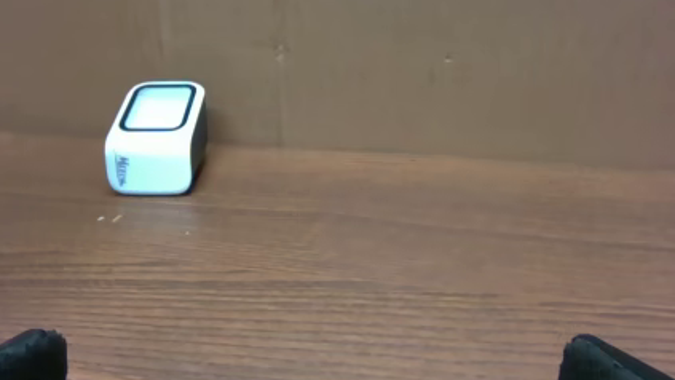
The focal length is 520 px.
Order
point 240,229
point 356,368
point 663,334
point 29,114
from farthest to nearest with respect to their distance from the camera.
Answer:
point 29,114 → point 240,229 → point 663,334 → point 356,368

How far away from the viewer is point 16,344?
3.26 inches

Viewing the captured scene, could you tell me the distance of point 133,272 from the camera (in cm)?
41.8

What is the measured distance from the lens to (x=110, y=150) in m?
0.509

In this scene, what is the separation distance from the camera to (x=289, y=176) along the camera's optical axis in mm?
571

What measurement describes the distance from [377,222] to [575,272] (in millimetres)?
168

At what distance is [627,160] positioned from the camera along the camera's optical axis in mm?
582

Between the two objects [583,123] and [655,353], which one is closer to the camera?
[655,353]

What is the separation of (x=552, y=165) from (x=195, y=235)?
1.308 ft

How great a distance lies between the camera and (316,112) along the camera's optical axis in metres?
0.620

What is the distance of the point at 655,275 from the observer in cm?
41.5

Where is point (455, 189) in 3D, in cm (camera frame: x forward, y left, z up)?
(54.3, -12.2, 0.1)

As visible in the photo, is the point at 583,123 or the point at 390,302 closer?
the point at 390,302

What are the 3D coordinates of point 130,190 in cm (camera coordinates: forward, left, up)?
(52.3, 21.4, -0.1)

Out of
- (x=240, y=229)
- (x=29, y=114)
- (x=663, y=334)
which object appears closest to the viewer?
(x=663, y=334)

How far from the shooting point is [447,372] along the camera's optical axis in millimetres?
329

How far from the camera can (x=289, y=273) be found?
417mm

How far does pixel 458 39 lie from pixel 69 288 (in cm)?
44.3

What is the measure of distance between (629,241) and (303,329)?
296 millimetres

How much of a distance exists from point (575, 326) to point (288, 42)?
1.339 ft

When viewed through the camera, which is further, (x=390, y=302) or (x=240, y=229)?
(x=240, y=229)

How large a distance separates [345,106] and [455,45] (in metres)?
0.141

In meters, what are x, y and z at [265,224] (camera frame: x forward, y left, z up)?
(0.485, 0.068, -0.032)
